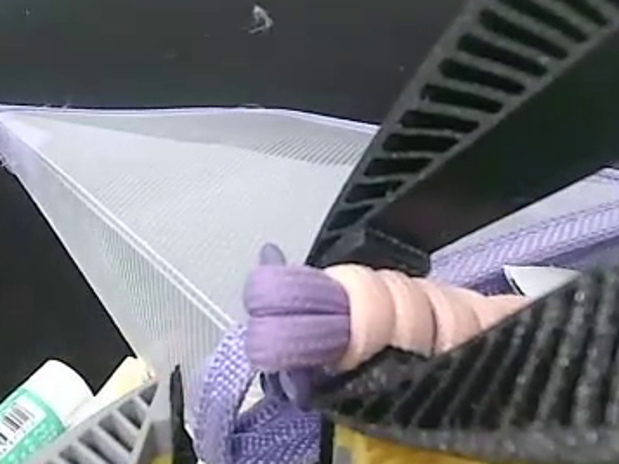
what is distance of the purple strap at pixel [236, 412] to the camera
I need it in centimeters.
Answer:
13.2 cm.
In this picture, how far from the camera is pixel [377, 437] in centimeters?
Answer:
About 10.4 cm from the camera.
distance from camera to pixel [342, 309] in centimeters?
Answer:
I'd estimate 10.7 cm.
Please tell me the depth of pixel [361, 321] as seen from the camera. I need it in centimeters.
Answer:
That's 10.7 cm.
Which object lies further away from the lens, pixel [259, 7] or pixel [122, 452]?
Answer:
Pixel [259, 7], by depth.
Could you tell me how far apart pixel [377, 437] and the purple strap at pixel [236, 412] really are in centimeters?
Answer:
About 3.6 cm.
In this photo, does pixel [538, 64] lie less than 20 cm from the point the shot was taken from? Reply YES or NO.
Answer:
YES
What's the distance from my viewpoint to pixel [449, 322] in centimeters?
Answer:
The depth is 11.2 cm.
